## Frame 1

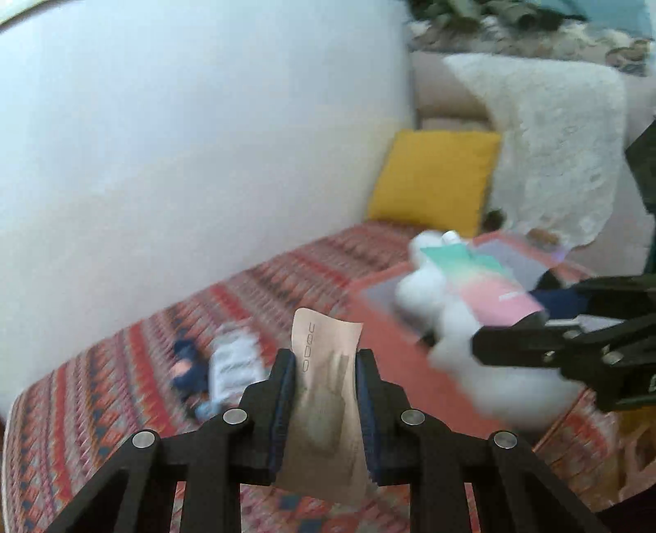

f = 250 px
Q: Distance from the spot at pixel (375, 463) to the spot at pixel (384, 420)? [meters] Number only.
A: 0.016
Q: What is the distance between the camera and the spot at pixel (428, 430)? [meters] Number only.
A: 0.060
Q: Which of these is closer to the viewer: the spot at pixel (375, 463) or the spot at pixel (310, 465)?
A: spot at pixel (375, 463)
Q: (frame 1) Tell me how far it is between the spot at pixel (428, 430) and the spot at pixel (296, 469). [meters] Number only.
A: 0.055
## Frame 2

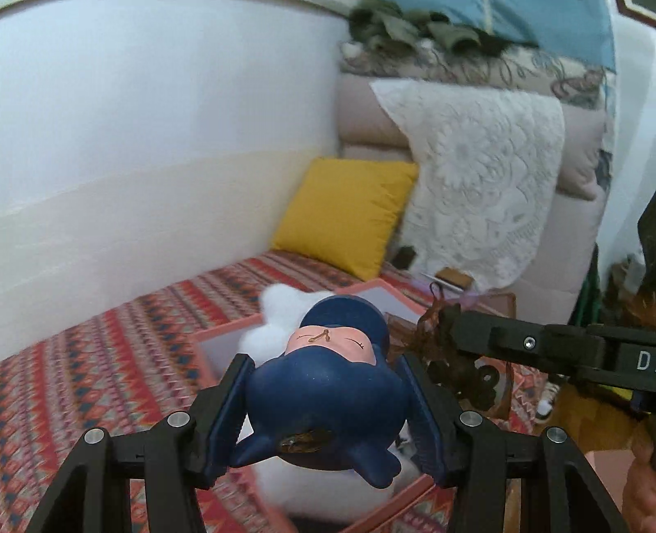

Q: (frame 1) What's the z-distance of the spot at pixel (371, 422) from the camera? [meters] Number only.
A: 0.070
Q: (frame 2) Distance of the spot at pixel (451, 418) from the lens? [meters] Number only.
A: 0.062
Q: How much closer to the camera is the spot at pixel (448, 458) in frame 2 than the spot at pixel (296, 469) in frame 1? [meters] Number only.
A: 0.027
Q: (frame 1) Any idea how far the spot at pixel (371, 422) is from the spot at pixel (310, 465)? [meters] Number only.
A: 0.035
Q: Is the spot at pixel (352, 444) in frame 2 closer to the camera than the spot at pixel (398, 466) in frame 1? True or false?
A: False.
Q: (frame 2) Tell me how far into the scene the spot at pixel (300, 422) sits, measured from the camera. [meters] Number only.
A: 0.073
